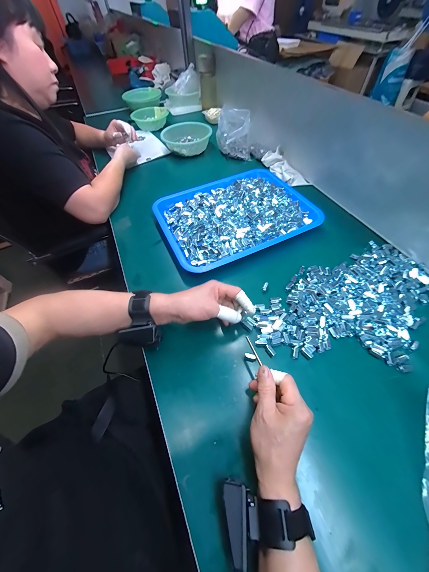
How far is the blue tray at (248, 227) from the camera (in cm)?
56.9
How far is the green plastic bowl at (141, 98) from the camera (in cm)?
104.2
